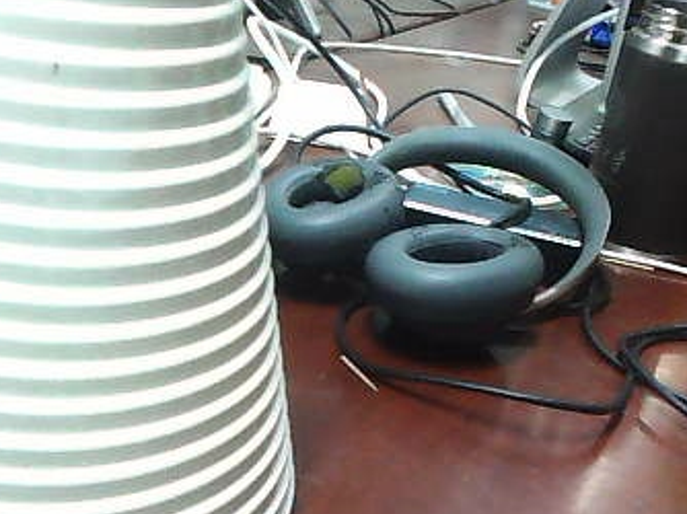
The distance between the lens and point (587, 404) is 42.7 cm.
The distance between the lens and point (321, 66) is 91.2 cm.
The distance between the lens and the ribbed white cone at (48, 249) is 23.5 cm.
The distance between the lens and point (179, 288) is 25.7 cm.
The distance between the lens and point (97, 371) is 24.7 cm.
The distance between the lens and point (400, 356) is 45.8 cm.
